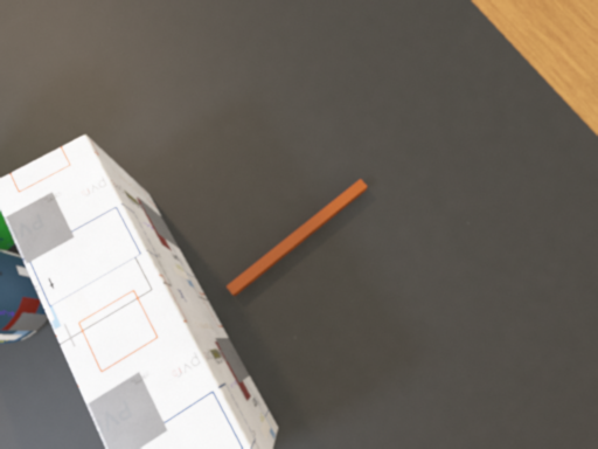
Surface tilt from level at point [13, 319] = 90°
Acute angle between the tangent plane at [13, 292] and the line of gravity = 0°
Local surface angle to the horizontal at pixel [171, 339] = 0°
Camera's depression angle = 74°
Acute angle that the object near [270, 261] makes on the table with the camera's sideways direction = 40°
